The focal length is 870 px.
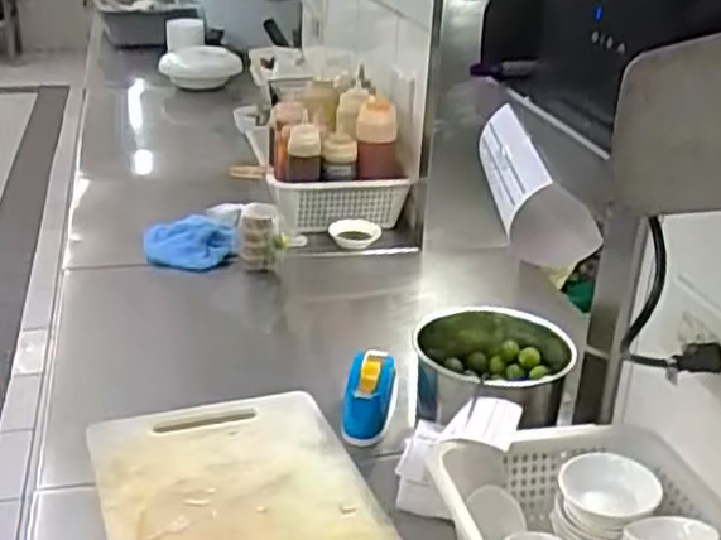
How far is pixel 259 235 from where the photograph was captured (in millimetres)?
1347

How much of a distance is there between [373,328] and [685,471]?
76.6 cm

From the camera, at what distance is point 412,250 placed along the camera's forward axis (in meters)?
1.477

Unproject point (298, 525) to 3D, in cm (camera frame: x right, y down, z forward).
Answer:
(-5.9, 24.4, 83.0)

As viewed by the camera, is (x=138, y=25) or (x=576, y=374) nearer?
(x=576, y=374)

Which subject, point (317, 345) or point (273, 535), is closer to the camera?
point (273, 535)

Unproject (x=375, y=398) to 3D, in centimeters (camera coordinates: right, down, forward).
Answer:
(1.7, 14.3, 97.4)

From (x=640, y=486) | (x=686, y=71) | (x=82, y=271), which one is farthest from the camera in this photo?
(x=82, y=271)

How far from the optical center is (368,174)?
1.454 meters

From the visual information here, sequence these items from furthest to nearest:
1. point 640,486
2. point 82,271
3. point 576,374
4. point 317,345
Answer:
1. point 317,345
2. point 82,271
3. point 576,374
4. point 640,486

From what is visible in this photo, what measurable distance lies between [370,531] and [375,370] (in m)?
0.216

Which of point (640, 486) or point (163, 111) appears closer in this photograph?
point (640, 486)

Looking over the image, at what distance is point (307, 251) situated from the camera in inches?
57.59

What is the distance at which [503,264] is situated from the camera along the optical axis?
1451mm

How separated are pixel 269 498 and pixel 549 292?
91.1 centimetres

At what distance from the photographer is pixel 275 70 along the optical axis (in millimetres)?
2191

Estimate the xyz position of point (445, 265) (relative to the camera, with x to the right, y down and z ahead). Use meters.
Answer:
(0.141, -0.007, 1.465)

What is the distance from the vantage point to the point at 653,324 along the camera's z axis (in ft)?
2.713

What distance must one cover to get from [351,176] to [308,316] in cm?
26.9

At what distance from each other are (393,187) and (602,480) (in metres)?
0.772

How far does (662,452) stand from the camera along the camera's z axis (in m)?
0.847

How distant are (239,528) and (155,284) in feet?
2.143

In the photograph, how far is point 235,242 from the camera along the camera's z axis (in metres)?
1.385
